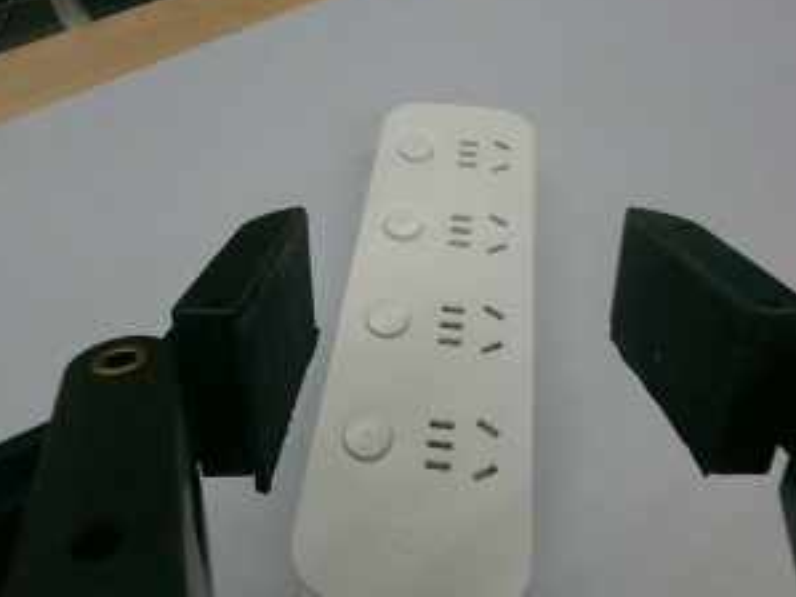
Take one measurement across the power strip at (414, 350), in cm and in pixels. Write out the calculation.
Physical size ≈ 6.7 cm
Edges: (333, 349), (530, 352)
Apparent size = √((530 - 333)² + (352 - 349)²) = 197 px
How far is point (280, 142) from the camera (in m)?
0.298
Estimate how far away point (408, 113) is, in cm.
26.4
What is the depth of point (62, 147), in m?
0.295
